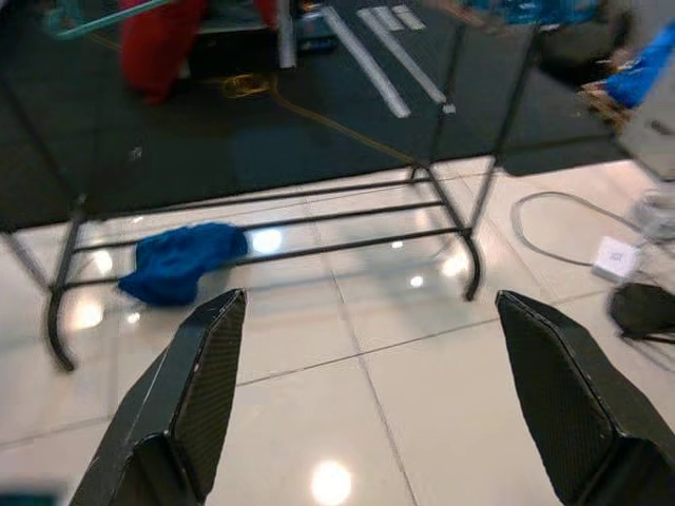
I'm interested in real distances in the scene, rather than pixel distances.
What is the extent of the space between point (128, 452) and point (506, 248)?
4.071ft

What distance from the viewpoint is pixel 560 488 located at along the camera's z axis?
0.081m

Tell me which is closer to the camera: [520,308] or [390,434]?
[520,308]

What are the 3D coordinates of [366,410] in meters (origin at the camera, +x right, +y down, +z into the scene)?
(0.060, 0.340, 0.891)

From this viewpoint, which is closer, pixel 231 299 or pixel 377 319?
pixel 231 299

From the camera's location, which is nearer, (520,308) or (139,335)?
(520,308)

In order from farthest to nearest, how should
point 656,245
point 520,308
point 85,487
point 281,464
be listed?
point 656,245 → point 281,464 → point 520,308 → point 85,487

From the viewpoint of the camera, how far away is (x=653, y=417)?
0.227 feet

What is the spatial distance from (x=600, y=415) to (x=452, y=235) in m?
1.184

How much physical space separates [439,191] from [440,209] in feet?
0.478

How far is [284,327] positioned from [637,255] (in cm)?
98.5

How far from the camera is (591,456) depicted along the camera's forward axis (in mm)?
72

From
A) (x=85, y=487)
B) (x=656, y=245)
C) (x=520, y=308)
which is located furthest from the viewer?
(x=656, y=245)

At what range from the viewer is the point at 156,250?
1.013 m

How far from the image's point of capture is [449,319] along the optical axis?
103.9 cm

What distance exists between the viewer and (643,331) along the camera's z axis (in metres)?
1.031

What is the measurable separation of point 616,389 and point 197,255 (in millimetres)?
985

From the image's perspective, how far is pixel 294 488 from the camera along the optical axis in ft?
2.615

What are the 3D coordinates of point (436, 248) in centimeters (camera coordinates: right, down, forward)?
(27.3, 0.2, 118.8)

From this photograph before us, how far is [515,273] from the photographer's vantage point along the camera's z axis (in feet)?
3.740

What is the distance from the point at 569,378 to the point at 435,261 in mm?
1099

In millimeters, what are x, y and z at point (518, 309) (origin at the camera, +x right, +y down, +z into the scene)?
(43, 15, 102)

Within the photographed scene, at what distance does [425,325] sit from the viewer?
1.025 m
